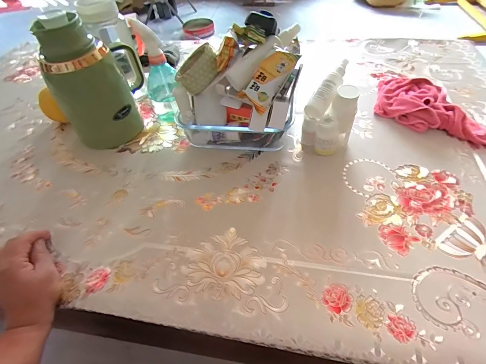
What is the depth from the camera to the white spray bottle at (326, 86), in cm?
46.5
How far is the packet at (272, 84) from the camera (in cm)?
41.0
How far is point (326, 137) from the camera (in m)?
0.462
